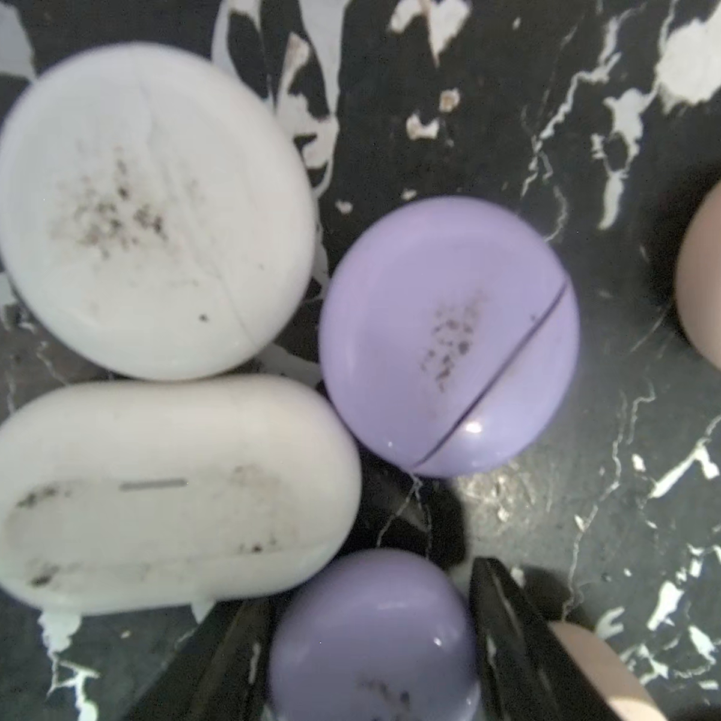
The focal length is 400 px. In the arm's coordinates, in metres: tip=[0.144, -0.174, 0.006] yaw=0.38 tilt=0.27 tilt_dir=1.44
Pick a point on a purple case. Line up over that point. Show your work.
Purple case: pixel (373, 649)
Where the gripper would land: (376, 581)
Error right in the picture ≈ -0.004 m
Error up in the picture ≈ 0.005 m (measured parallel to the ground, though from here the point appears below the landing spot)
Picture right, in the arm's axes = (cos(yaw), sin(yaw)) = (cos(0.38), sin(0.38)) = (0.929, 0.371)
Picture up, in the arm's axes = (-sin(yaw), cos(yaw)) = (-0.371, 0.929)
Move = error right × picture right + error up × picture up = -0.004 × (0.929, 0.371) + 0.005 × (-0.371, 0.929) = (-0.006, 0.003) m
Goal = tip + move = (0.144, -0.174) + (-0.006, 0.003) = (0.138, -0.171) m
Length of the move = √((-0.006)² + 0.003²) = 0.007 m
Already lined up (within 0.02 m)? 0.007 < 0.02, so yes
